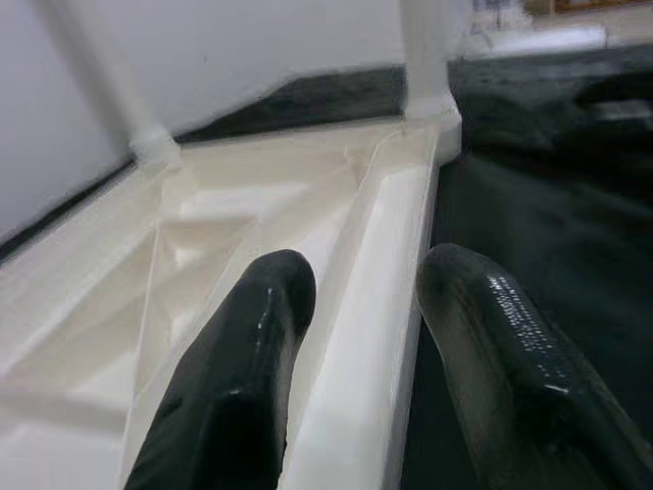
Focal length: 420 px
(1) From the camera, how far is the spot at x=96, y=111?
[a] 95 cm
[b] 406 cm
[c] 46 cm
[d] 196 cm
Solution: c
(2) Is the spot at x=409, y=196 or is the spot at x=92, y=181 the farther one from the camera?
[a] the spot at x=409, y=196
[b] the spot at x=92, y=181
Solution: b
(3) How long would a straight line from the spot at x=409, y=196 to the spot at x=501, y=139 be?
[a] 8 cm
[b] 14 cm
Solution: b
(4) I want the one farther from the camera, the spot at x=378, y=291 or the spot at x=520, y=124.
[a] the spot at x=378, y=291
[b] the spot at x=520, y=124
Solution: b
